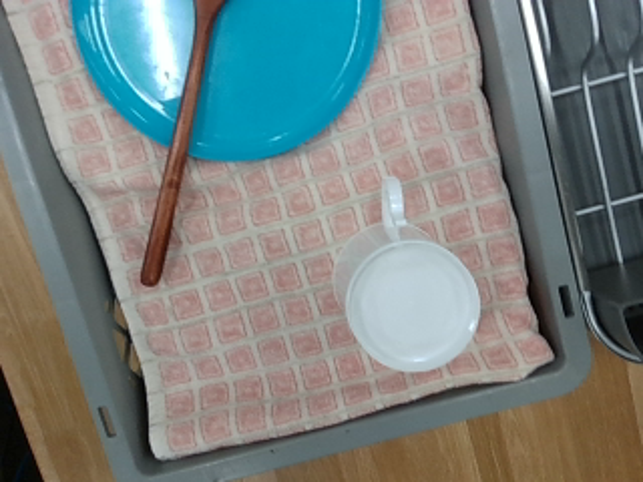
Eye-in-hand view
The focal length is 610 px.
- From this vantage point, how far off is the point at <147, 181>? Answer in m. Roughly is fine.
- About 0.37 m.
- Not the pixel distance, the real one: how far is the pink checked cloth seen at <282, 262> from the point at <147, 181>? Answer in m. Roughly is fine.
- Roughly 0.09 m in a straight line.
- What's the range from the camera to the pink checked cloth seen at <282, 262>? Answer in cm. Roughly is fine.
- It's 38 cm away.
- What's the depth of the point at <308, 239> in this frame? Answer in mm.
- 374 mm from the camera.
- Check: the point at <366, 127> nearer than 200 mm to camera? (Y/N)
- N
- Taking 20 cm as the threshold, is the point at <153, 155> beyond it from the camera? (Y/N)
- Y
